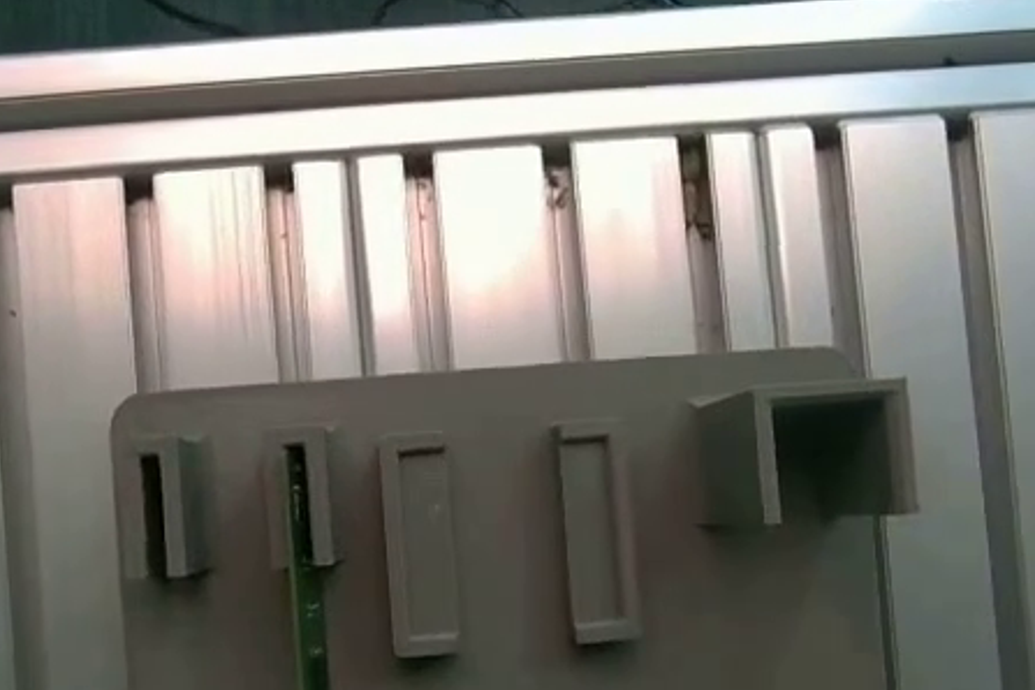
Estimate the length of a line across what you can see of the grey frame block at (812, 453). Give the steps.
Physical size ≈ 4.9 cm
Edge pixels: (703, 461), (911, 446)
Size in the image = √((911 − 703)² + (461 − 446)²) = 209 px
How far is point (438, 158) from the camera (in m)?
0.262
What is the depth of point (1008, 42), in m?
0.268
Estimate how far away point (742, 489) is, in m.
0.225
